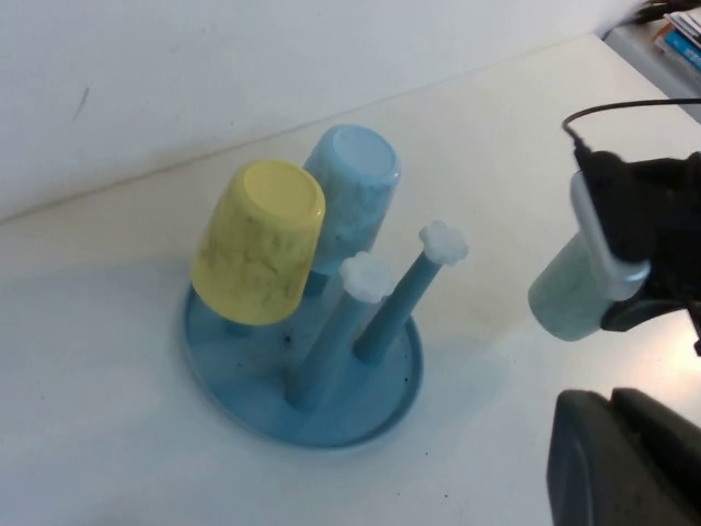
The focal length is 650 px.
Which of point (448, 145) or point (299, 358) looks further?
point (448, 145)

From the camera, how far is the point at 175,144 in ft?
1.808

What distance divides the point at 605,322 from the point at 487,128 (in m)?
0.349

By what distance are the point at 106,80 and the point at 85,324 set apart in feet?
0.552

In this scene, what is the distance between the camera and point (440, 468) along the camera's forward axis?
0.479 metres

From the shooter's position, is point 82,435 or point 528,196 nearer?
point 82,435

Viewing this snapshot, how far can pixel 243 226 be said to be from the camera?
370 millimetres

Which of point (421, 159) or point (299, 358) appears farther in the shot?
point (421, 159)

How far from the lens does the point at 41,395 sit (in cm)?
41.5

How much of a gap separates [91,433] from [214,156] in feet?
0.895

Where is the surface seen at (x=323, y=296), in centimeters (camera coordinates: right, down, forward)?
(-2.3, 2.5, 52.5)

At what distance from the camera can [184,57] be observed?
0.485 m

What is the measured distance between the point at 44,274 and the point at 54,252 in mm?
21

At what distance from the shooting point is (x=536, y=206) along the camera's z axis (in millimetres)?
712

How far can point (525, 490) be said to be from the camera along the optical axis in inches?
19.34

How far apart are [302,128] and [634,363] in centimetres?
38.8

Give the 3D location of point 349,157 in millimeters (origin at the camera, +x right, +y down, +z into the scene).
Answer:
(-1, -71, 428)

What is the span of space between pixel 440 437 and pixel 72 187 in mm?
338

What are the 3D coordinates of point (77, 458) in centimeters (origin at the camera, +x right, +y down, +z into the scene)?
(-16.6, 11.7, 40.0)

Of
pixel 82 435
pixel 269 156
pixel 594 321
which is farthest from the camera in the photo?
pixel 269 156

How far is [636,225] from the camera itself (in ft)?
1.192

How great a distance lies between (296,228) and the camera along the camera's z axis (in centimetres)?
37.3

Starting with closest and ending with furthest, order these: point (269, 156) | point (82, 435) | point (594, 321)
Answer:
point (82, 435)
point (594, 321)
point (269, 156)
